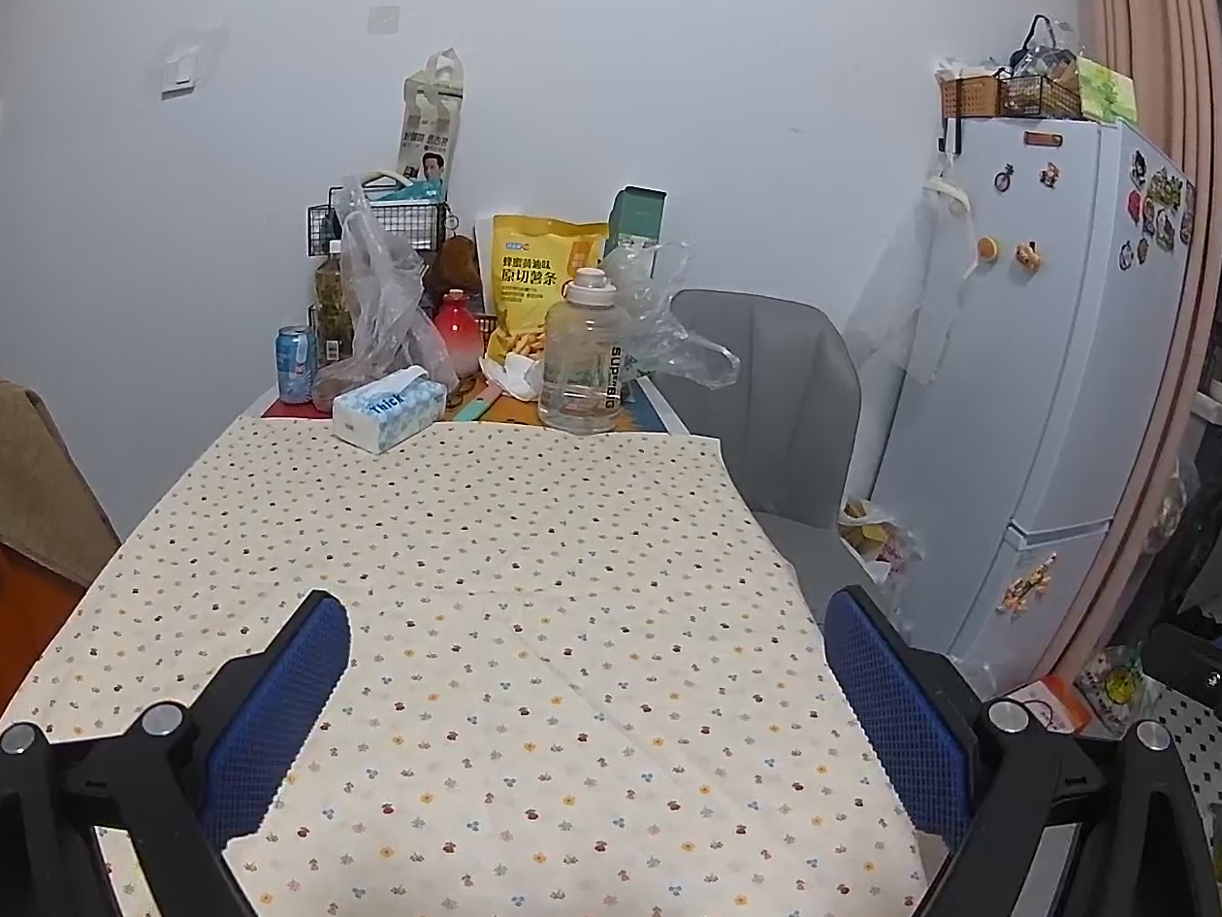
Hey, how wide's the tissue box at (376, 415)? Answer in centimetres. No need to be exact. Don't use digits.
=> eight centimetres
What depth does the camera see the can at? Answer in centimetres. No need to be exact. Don't use digits.
=> eighty-two centimetres
How far is the tissue box at (376, 415) from where the picture was taken? Answer in centimetres. No need to be exact. Don't use digits.
=> seventy-one centimetres
